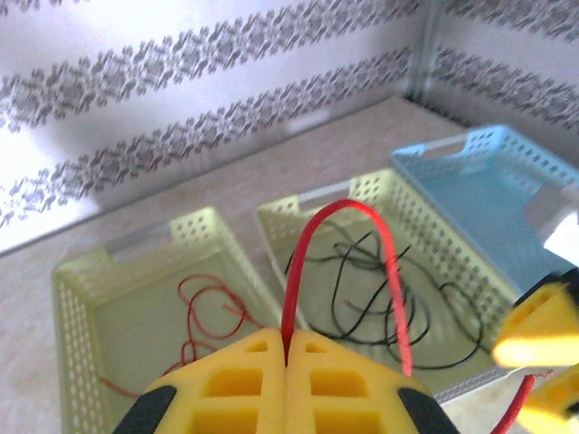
How far from the camera would you say point [484, 419] is (centimetres)? Just the number.
=> 34.3
Point [484, 419] to point [98, 211], how far (centimetres)? Just the number.
=> 62.1
What is the distance between the camera and point [370, 29] (centimetres)? Just the number.
=> 70.6
Is point [98, 211] set back farther from the camera than point [42, 296]? True or false?
=> true
Checking: how far is point [178, 271] from my camera right now (centimetres)? Just the number.
=> 50.1
Measure how far point [518, 151] and point [559, 321] are from each other. Use centimetres. Just the number.
=> 41.8
How far off is point [42, 296] from point [370, 29] (centimetres)? Just the number.
=> 73.7
